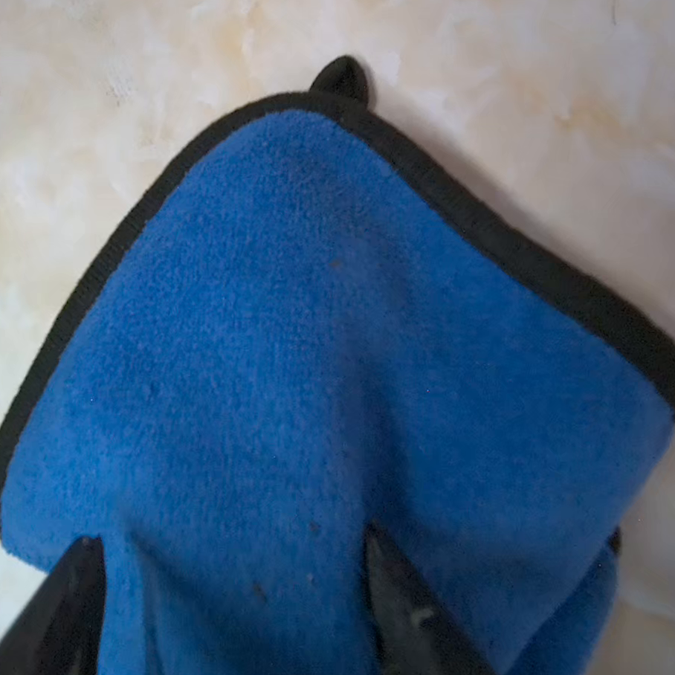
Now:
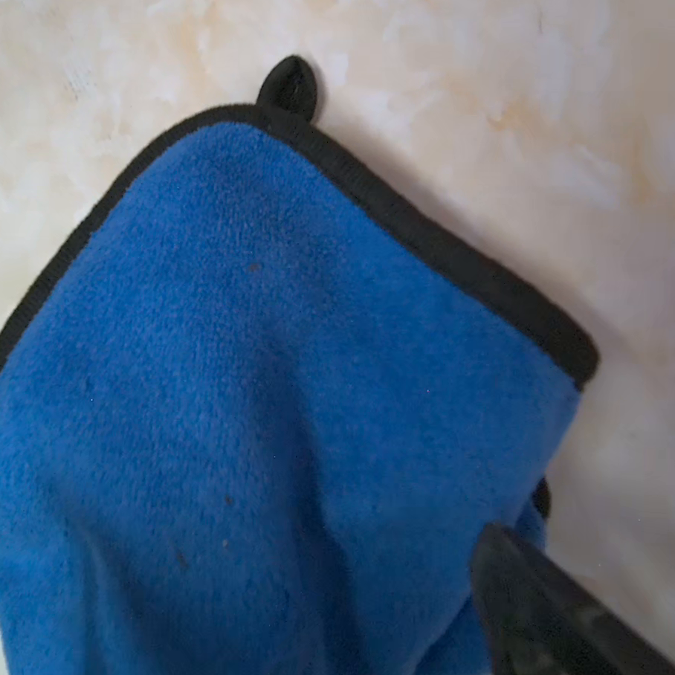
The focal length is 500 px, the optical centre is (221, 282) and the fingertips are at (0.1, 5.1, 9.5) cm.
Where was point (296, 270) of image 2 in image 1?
[377, 272]
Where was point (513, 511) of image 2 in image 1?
[596, 548]
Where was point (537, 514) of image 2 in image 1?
[610, 551]
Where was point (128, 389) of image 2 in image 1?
[198, 396]
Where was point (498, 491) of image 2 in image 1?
[591, 527]
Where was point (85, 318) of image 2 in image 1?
[147, 316]
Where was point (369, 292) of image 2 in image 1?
[444, 303]
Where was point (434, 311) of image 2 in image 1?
[520, 328]
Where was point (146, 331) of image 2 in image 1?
[216, 332]
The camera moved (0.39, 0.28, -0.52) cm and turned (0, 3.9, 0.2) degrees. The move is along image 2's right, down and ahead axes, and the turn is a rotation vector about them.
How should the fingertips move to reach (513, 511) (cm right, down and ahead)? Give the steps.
Match in image 1: (596, 548)
Lens distortion: small
With the camera's turn undone = (596, 548) rotated by (0, -3.9, -0.2) degrees = (546, 534)
Disparity in x = 546 - 513 = 33 px
Pixels from centre = 546 - 221 = 325 px
Depth = (focal length * move right - pixels from centre * move ahead) / disparity = (500 * 0.39 - 325 * (-0.52)) / 33 = (195 - (-169)) / 33 = 364 / 33 = 11.0 cm
Right of the camera ~ 6.4 cm
Down from the camera ~ 4.7 cm
Offset = (right, down, depth) - fingertips = (6.4, 4.7, 11.0) - (0.1, 5.1, 9.5) = (6.3, -0.4, 1.5) cm
Between the fingers? no
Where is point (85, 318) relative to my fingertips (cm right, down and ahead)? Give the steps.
Match in image 1: (147, 316)
Lens distortion: small, but non-square pixels can throw off triangulation
Depth by eye ~ 13.1 cm
Right of the camera = (x - centre x) * depth / focal length = (85 - 221) * 13.1 / 500 = -3.6 cm
Down from the camera = (y - centre y) * depth / focal length = (318 - 282) * 13.1 / 500 = 0.9 cm
Offset = (right, down, depth) - fingertips = (-3.6, 0.9, 13.1) - (0.1, 5.1, 9.5) = (-3.7, -4.2, 3.6) cm
Between the fingers? no
